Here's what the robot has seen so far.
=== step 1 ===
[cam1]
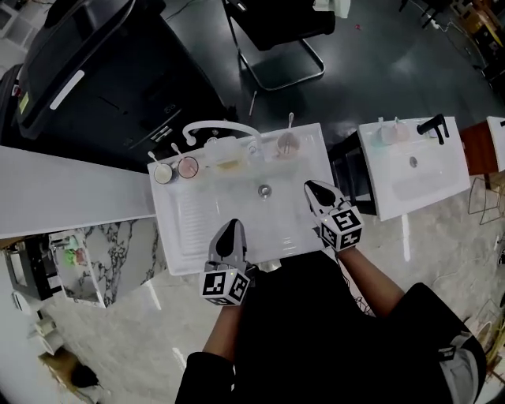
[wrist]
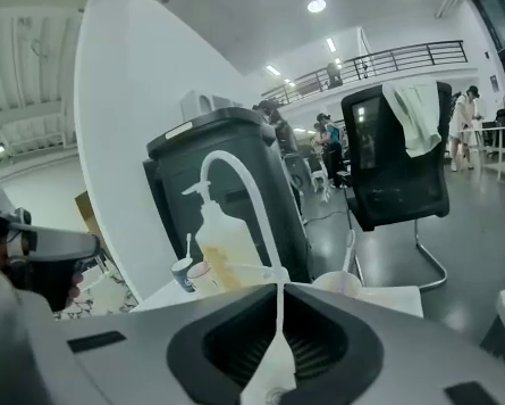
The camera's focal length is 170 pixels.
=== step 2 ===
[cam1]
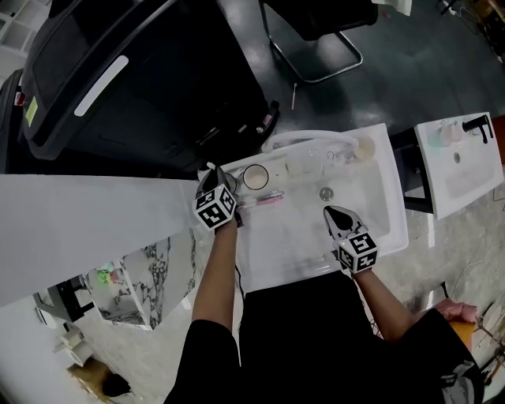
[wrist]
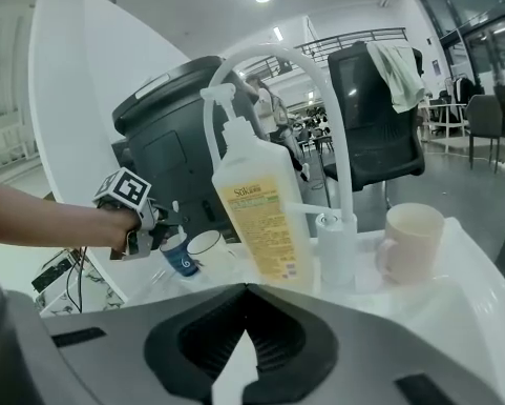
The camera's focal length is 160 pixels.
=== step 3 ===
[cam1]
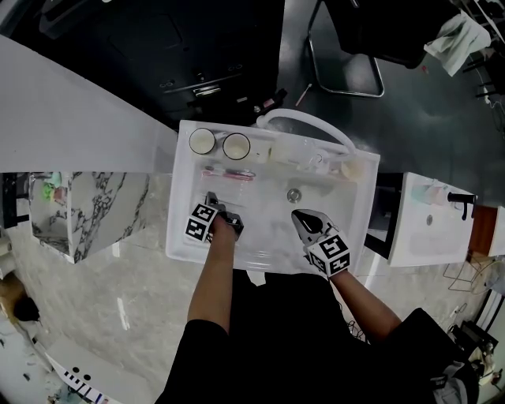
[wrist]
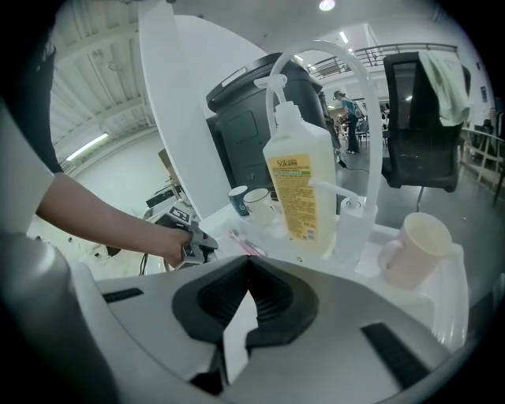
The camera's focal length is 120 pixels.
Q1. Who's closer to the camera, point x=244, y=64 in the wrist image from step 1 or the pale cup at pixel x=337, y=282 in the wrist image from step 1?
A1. The nearer one is the pale cup at pixel x=337, y=282 in the wrist image from step 1.

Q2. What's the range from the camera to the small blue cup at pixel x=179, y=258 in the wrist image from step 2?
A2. 1.1 ft.

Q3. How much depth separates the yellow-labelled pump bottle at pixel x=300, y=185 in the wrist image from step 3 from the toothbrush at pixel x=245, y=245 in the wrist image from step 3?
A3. 0.6 ft.

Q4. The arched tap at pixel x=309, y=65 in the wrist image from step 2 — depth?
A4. Somewhere near 0.4 ft.

